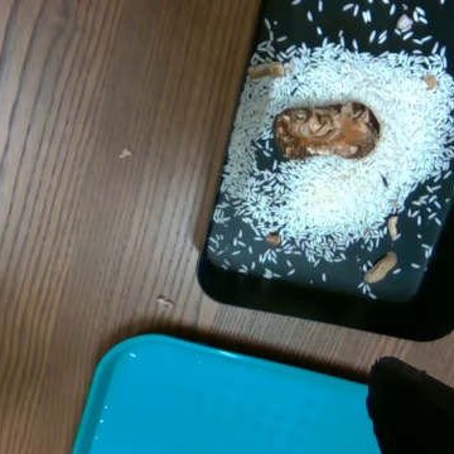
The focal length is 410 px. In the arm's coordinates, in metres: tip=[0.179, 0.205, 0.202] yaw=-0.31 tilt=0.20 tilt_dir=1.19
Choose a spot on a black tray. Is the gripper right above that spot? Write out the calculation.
Black tray: at (419, 313)
Where the gripper would land: (170, 200)
Gap right in the picture ≈ 0.188 m
Gap up in the picture ≈ -0.082 m
Picture right, in the arm's axes = (cos(yaw), sin(yaw)) = (cos(-0.31), sin(-0.31)) = (0.952, -0.305)
Picture up, in the arm's axes = (-sin(yaw), cos(yaw)) = (0.305, 0.952)
Move = gap right × picture right + gap up × picture up = 0.188 × (0.952, -0.305) + (-0.082) × (0.305, 0.952) = (0.154, -0.135) m
New position = tip + move = (0.179, 0.205) + (0.154, -0.135) = (0.333, 0.070) m
Length of the move = √(0.154² + (-0.135)²) = 0.205 m
Lined up (within 0.02 m)? 0.205 ≥ 0.02, so no
